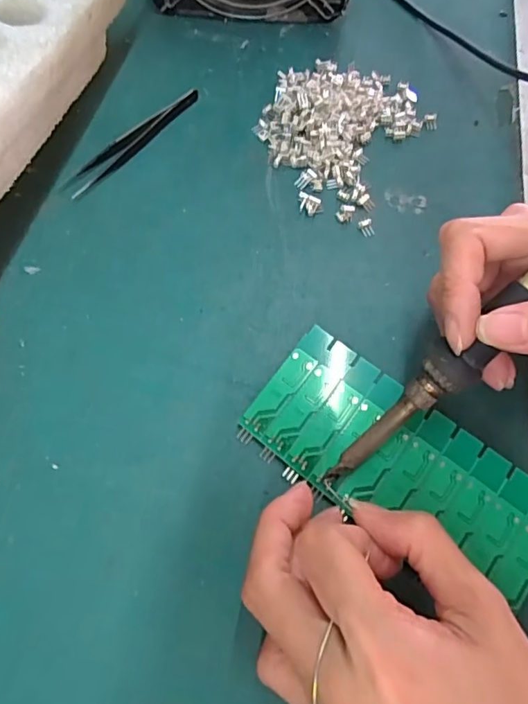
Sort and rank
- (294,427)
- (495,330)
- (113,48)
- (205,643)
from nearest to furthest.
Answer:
(495,330)
(205,643)
(294,427)
(113,48)

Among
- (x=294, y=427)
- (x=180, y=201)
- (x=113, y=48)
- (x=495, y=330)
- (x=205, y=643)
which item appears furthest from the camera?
(x=113, y=48)

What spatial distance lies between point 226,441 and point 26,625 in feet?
0.360

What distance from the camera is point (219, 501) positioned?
9.86 inches

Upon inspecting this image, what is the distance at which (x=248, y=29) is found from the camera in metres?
0.367

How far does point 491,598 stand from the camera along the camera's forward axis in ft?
0.639

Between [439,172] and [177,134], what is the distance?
0.582 feet

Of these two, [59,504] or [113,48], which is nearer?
[59,504]

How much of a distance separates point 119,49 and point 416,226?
257mm

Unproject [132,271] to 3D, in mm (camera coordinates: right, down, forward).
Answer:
(-76, -48, 287)

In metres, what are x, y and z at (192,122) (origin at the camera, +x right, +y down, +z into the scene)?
(-0.049, -0.159, 0.327)

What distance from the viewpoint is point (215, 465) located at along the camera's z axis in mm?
255

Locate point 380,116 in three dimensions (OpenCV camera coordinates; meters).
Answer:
(0.081, -0.165, 0.332)

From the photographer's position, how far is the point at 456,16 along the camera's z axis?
377 mm

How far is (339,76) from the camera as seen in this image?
0.342 metres

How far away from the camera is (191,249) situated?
0.295m

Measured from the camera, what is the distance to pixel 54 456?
252 millimetres

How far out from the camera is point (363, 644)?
173mm

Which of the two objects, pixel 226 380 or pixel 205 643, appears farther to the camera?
pixel 226 380

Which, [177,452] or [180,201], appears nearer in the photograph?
[177,452]

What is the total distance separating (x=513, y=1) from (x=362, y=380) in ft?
1.249

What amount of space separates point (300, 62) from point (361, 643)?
1.163 ft
